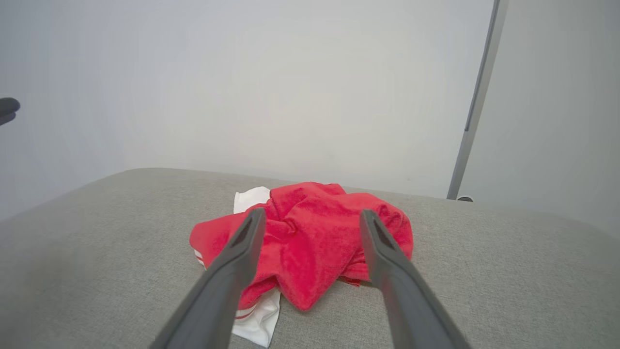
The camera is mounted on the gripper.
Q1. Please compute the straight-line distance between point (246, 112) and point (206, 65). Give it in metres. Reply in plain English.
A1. The actual distance between point (246, 112) and point (206, 65) is close to 0.169 meters.

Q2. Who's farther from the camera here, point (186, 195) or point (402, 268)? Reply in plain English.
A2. Checking point (186, 195) against point (402, 268), the farther from the camera turns out to be point (186, 195).

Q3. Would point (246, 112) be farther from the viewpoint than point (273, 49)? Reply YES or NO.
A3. YES

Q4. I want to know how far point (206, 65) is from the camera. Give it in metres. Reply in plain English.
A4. The distance between the camera and point (206, 65) comes out to 0.671 meters.

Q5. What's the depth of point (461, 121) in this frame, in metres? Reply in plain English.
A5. The z-distance from the camera to point (461, 121) is 0.565 meters.

